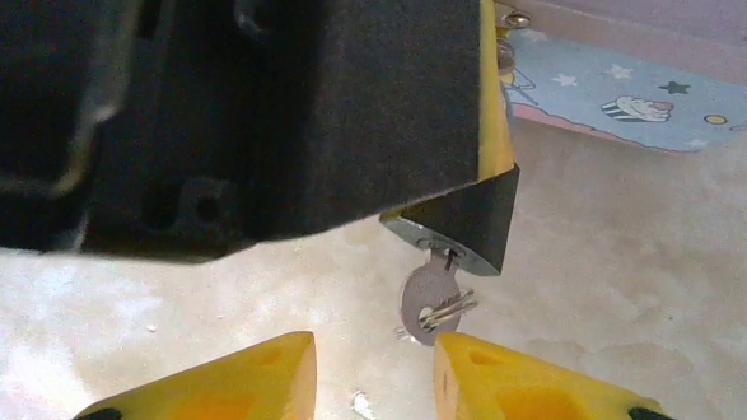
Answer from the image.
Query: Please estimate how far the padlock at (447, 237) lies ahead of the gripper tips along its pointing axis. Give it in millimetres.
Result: 18 mm
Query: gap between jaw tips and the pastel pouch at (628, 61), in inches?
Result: 3.6 in
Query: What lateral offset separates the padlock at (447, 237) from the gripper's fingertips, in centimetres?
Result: Right by 1.5 cm
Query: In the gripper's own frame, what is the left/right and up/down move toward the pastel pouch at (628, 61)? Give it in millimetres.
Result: Right by 61 mm and up by 43 mm
